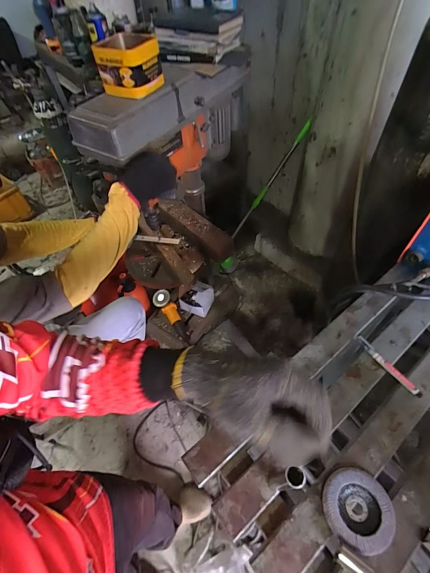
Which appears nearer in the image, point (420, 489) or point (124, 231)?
point (420, 489)

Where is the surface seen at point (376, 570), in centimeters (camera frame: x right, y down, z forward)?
(20.1, 35.2, 34.7)

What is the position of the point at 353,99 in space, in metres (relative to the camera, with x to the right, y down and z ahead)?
(0.479, -0.649, 0.971)

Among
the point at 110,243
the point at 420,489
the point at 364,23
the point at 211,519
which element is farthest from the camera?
the point at 211,519

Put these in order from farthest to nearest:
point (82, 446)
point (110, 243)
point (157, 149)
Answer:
point (82, 446) > point (157, 149) > point (110, 243)

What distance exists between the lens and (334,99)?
100.4 cm

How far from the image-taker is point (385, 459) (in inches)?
16.30

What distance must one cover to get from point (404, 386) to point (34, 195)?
2531 mm

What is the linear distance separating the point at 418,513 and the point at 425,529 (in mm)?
16

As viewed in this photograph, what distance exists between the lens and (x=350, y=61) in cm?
95.3

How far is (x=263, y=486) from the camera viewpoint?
404mm

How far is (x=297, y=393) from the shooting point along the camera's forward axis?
0.862ft

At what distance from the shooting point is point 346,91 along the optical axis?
97.9 cm

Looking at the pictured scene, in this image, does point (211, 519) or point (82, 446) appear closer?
point (211, 519)

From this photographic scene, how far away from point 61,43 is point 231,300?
1272mm

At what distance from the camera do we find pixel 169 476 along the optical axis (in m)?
1.087

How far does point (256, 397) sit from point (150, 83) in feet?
2.193

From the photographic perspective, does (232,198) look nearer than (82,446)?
No

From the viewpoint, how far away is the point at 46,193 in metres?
2.121

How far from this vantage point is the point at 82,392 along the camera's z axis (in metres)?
0.304

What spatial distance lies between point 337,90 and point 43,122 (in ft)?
4.450

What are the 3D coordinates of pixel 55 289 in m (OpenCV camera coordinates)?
(-0.319, 0.007, 0.559)

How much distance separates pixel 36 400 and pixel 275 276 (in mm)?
1425
